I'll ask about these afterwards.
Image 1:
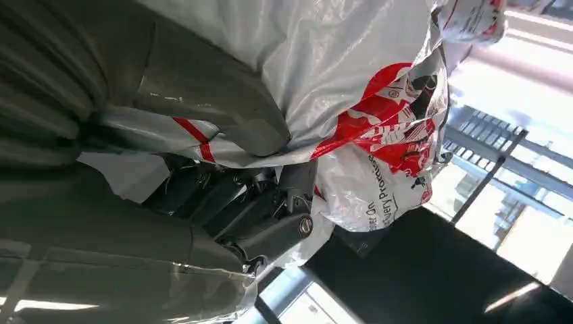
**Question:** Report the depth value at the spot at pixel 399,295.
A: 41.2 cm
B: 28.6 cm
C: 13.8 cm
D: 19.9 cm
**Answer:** B: 28.6 cm

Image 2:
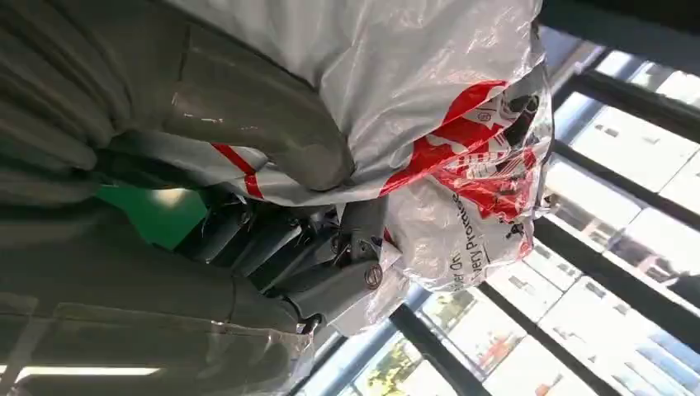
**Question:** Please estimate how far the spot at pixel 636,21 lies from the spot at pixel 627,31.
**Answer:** 1.3 cm

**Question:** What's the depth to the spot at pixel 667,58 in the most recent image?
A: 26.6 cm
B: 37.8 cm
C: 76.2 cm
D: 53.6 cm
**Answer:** A: 26.6 cm

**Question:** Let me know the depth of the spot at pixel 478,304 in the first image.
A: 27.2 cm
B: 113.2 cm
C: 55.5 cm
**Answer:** A: 27.2 cm

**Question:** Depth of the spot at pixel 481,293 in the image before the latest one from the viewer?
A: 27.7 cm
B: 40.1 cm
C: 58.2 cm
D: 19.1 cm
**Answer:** A: 27.7 cm

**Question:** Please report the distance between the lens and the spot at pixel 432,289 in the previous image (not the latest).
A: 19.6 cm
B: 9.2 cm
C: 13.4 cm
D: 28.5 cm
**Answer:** D: 28.5 cm

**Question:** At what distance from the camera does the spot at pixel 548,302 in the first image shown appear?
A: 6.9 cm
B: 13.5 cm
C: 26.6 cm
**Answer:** C: 26.6 cm

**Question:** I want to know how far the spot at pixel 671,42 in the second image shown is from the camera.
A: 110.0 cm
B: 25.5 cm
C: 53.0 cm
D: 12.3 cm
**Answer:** B: 25.5 cm

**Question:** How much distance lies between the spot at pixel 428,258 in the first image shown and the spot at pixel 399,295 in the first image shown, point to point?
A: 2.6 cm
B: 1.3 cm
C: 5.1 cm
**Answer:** C: 5.1 cm

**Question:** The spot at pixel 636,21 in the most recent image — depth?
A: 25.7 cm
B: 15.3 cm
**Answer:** A: 25.7 cm

